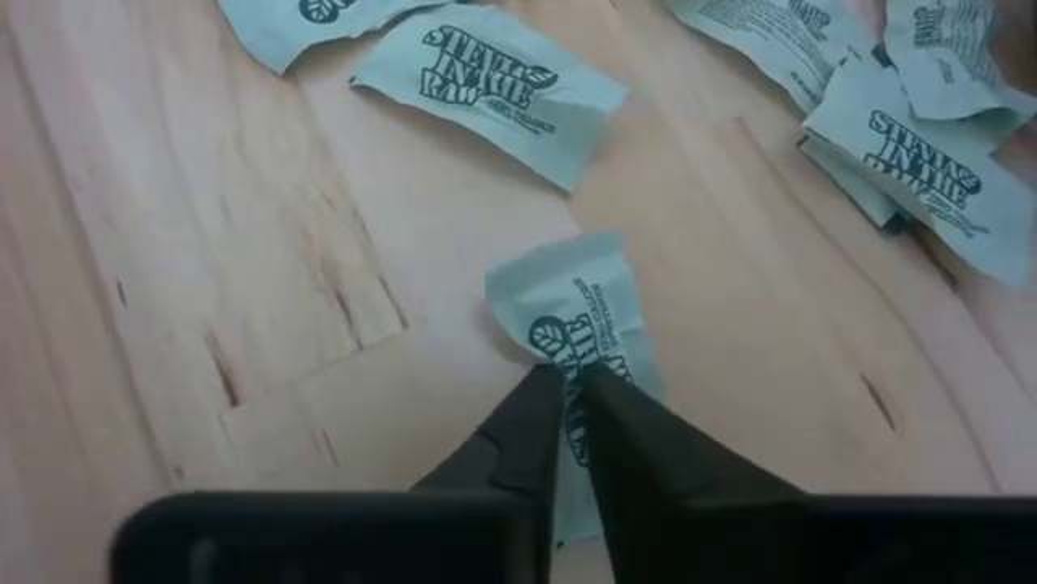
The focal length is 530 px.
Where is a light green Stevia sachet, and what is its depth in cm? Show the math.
Pixel: (462, 64)
Edges: (393, 29), (603, 134)
Size in the image = √((603 − 393)² + (134 − 29)²) = 235 px
Actual size ≈ 5.5 cm
Distance from the camera = focal length × actual size / size in the image = 530 × 5.5 / 235 = 12.4 cm
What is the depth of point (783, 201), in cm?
13.0
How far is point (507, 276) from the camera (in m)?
0.109
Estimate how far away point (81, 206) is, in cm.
11.1
